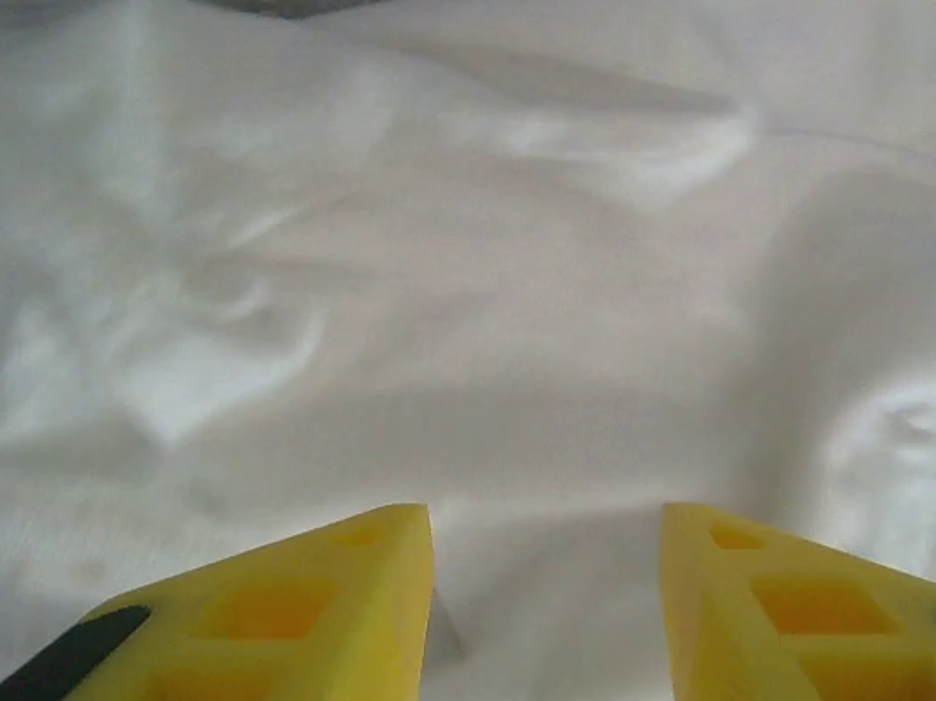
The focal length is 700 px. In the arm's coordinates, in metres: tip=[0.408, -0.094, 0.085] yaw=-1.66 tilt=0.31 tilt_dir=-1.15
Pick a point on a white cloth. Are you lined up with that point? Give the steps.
White cloth: pixel (700, 209)
Spot straight below the gripper: (464, 356)
Error right in the image ≈ 0.056 m
Error up in the image ≈ 0.030 m
Image right, in the arm's axes = (cos(yaw), sin(yaw)) = (cos(-1.66), sin(-1.66)) = (-0.089, -0.996)
Image up, in the arm's axes = (-sin(yaw), cos(yaw)) = (0.996, -0.089)
Move = error right · image right + error up · image up = 0.056 · (-0.089, -0.996) + 0.030 · (0.996, -0.089) = (0.025, -0.058) m
Target = tip + move = (0.408, -0.094) + (0.025, -0.058) = (0.433, -0.152) m
Length of the move = √(0.025² + (-0.058)²) = 0.063 m
Lined up (within 0.02 m)? 0.063 ≥ 0.02, so no
